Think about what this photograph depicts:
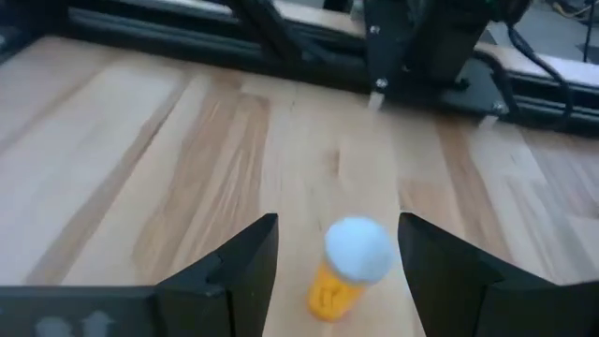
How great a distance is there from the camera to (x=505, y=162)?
0.836 feet

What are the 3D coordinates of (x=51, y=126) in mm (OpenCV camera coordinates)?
(-174, -30, 209)

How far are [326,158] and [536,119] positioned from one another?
21.9 cm

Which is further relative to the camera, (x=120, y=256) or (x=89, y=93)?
(x=89, y=93)

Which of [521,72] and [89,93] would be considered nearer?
[89,93]

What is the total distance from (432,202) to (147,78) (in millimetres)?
251

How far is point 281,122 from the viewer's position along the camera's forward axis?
9.73 inches

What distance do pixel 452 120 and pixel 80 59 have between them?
33.9 centimetres

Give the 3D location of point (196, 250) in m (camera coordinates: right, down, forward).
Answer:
(-0.058, 0.044, 0.167)

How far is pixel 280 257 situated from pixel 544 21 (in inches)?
167.21

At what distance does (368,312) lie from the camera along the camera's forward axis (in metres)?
0.16

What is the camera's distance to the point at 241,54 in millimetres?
275

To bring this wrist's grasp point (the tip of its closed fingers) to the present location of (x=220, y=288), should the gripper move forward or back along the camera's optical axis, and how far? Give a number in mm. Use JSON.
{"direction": "back", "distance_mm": 48}

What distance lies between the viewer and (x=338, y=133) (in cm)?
24.8

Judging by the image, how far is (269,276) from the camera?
0.313 ft

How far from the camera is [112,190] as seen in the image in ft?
0.60

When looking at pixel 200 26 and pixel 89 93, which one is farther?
pixel 200 26

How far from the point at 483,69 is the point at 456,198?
15.8 centimetres

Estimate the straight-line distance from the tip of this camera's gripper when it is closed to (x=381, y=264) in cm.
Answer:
2.5

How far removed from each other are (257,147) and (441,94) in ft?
0.55

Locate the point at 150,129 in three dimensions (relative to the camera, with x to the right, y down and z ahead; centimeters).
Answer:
(-11.0, -3.0, 22.1)

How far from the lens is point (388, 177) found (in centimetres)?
22.4

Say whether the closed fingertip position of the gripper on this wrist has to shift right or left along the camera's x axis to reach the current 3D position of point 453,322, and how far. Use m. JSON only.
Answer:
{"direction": "right", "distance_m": 0.024}

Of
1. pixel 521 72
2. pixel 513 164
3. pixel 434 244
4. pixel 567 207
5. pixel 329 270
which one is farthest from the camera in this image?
pixel 521 72

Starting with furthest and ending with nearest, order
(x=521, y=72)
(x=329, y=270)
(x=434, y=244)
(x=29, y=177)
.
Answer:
(x=521, y=72) → (x=29, y=177) → (x=329, y=270) → (x=434, y=244)

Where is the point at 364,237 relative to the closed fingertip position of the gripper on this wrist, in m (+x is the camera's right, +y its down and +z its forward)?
(0.014, 0.007, 0.008)

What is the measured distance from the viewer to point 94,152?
0.658 feet
